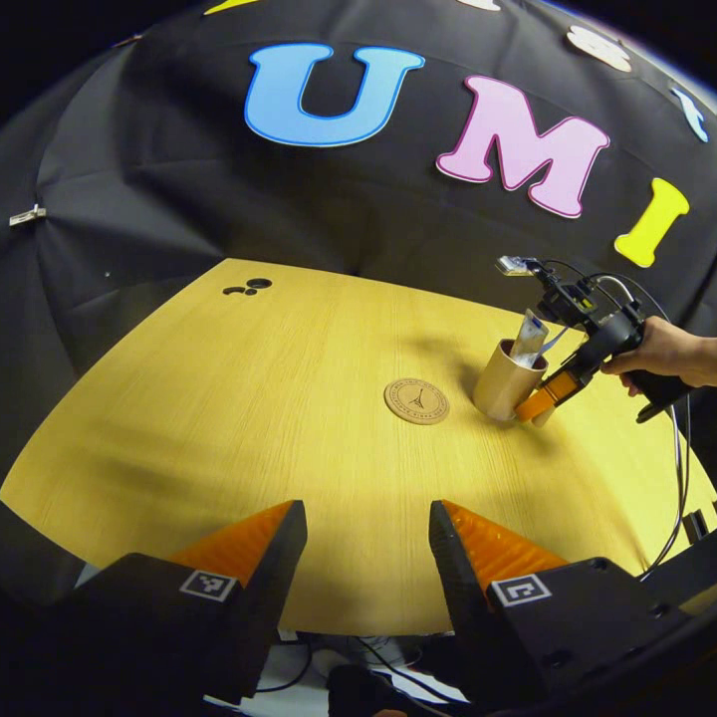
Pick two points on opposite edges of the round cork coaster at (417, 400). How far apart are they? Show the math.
Physical size ≈ 8.8 cm
Edges: (383, 390), (448, 412)
Size in the image = sqrt((448 - 383)^2 + (412 - 390)^2) = 69 px
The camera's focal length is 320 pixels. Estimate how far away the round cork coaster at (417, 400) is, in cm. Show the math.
Distance = focal length * physical size / size in the image = 320 * 8.8 / 69 = 40.8 cm
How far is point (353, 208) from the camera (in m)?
0.545
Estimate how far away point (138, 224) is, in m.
0.445
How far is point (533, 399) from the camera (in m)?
0.345
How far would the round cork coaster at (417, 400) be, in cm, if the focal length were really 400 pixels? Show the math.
Distance = focal length * physical size / size in the image = 400 * 8.8 / 69 = 51.0 cm
